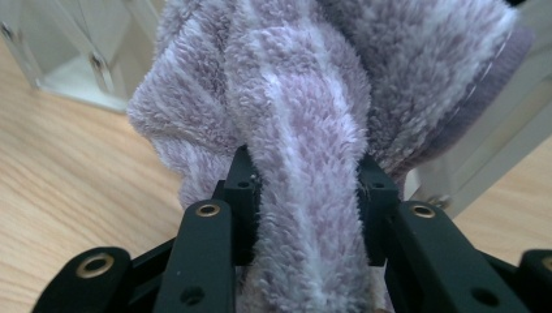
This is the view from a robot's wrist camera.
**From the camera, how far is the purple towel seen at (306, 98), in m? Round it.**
0.08 m

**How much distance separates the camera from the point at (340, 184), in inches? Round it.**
3 in

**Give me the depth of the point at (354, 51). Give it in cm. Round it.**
9 cm

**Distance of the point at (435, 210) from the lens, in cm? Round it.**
7 cm

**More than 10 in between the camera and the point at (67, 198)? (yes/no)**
no

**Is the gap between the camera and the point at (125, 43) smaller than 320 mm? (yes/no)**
yes

